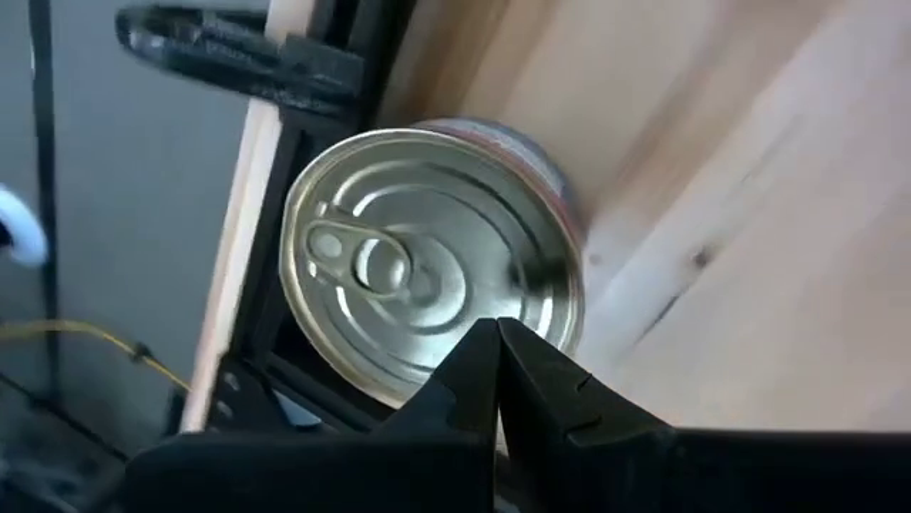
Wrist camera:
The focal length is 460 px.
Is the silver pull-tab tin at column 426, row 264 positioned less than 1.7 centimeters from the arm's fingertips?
no

